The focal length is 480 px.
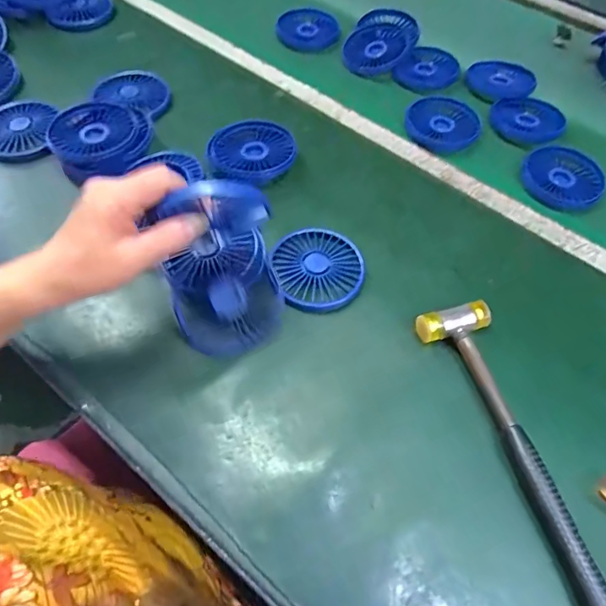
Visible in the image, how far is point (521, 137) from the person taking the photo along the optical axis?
0.565 metres

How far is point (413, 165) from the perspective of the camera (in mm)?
537

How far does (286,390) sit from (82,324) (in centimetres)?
19.5

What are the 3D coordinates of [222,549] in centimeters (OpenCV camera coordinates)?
(-5.6, 17.1, 33.2)

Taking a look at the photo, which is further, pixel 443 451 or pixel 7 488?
pixel 443 451

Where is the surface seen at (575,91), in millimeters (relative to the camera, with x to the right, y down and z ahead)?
(389, -302, 681)

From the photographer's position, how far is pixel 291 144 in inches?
19.82

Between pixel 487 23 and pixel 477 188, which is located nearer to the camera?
pixel 477 188

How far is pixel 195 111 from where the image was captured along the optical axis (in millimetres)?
591

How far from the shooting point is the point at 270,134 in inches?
20.16

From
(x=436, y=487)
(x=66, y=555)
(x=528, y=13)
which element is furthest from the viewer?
(x=528, y=13)

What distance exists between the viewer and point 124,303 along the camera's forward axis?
0.441 m

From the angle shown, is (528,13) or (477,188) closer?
(477,188)

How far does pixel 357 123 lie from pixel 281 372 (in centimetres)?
33.1

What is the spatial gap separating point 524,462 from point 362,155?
353 mm

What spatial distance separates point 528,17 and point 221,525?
80.9cm

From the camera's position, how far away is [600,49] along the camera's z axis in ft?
2.174

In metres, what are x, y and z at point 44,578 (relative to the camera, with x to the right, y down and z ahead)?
(-0.118, 0.125, 0.218)

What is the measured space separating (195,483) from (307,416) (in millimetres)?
97

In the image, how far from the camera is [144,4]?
2.144 feet

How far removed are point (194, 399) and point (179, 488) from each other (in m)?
0.068

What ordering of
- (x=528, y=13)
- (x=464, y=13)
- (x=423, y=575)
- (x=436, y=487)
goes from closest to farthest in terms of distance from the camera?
(x=423, y=575)
(x=436, y=487)
(x=528, y=13)
(x=464, y=13)

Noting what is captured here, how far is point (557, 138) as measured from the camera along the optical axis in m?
0.555
